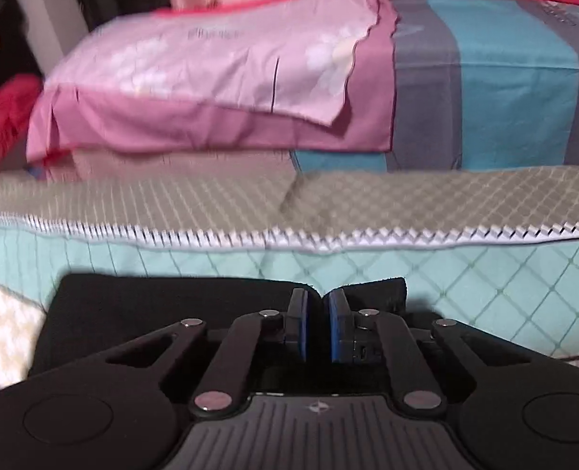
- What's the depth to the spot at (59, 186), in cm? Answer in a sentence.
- The camera is separated from the spot at (59, 186) by 41.6 centimeters.
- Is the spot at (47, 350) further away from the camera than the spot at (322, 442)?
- Yes.
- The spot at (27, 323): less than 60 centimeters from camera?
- Yes.
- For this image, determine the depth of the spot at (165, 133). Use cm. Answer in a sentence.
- Measured from the camera, the spot at (165, 133) is 77.7 centimeters away.
